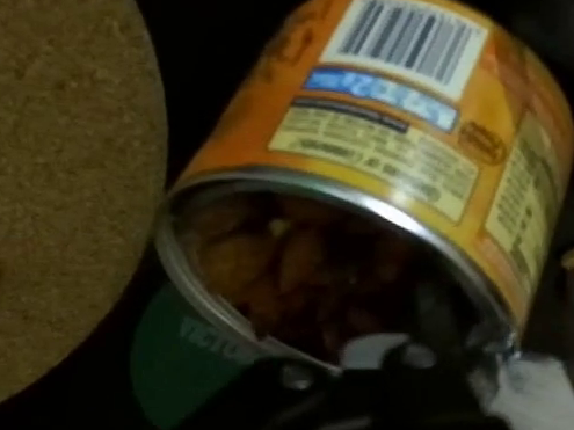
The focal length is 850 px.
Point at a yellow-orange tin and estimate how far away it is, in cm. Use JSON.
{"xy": [396, 116], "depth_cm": 16.4}
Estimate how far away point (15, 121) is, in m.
0.20
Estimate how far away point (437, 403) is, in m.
0.11
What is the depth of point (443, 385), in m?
0.12
